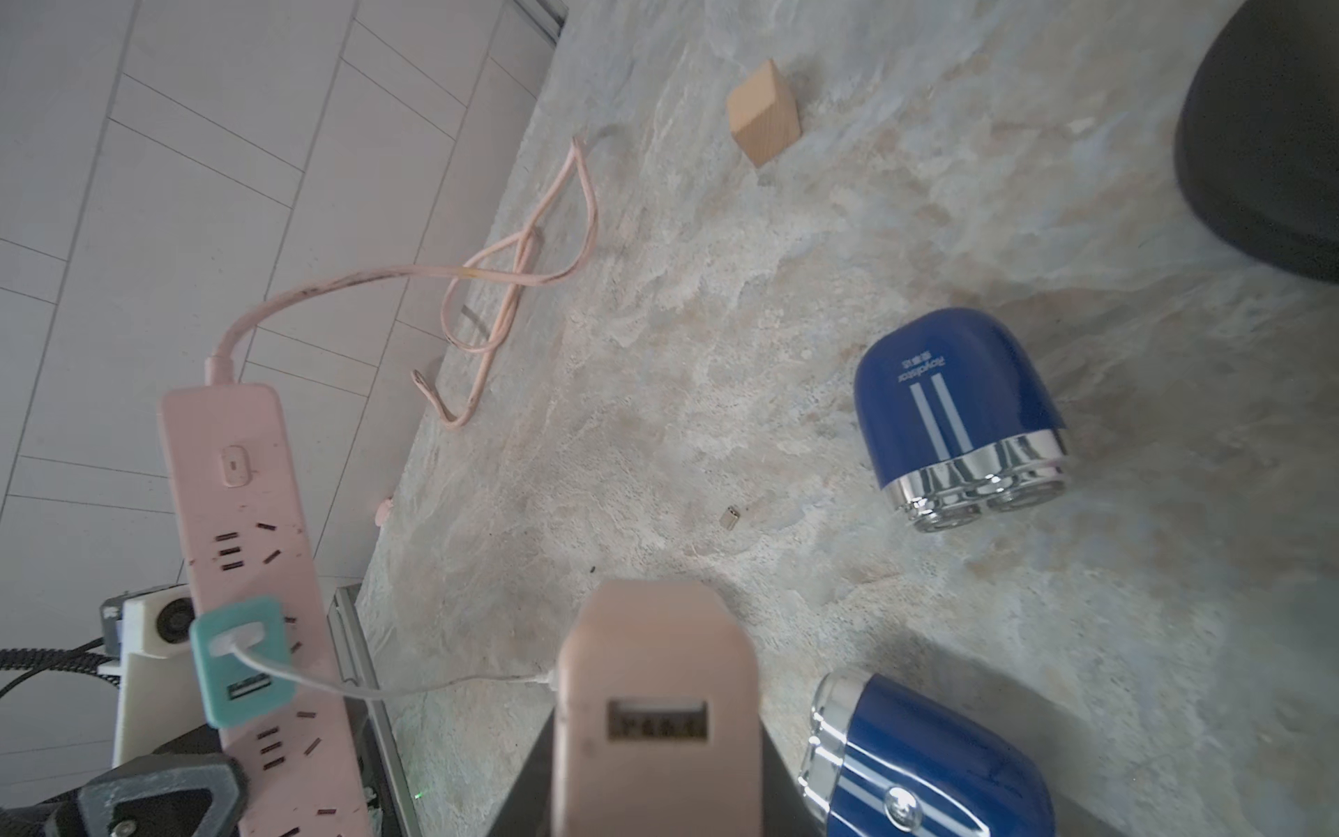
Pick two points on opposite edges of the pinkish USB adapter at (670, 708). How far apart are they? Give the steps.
Actual span ≈ 2.9 cm
Endpoints: (555, 708), (759, 708)
Apparent span = 759 − 555 = 204 px
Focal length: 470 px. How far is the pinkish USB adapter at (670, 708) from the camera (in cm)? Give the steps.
Depth = focal length × actual span ÷ apparent span = 470 × 2.9 ÷ 204 = 6.7 cm
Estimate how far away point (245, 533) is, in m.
0.219
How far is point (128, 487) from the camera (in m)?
0.485
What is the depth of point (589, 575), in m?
0.310
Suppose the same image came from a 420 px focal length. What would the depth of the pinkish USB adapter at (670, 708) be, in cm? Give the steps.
Depth = focal length × actual span ÷ apparent span = 420 × 2.9 ÷ 204 = 6.0 cm
